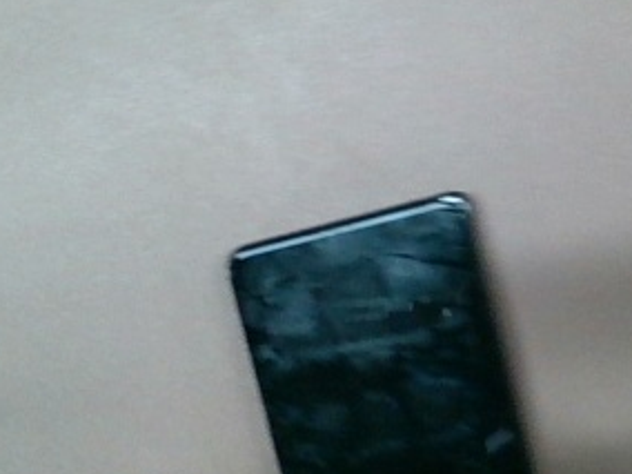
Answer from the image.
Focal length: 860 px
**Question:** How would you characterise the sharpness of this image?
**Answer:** Soft and somewhat blurry.

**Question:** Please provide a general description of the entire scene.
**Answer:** A dark, glossy, flat object with rounded corners, resembling a phone, lies on a plain, pale pinkish-grey surface. It is tilted slightly and extends beyond the bottom edge of the photo, and its face shows smudges and faint reflections.

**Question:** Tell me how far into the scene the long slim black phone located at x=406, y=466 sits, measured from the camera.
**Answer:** About 251mm

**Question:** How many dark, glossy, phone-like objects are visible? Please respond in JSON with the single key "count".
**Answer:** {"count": 1}

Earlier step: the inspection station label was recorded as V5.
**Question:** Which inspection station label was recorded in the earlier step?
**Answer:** The recorded inspection station label was V5.

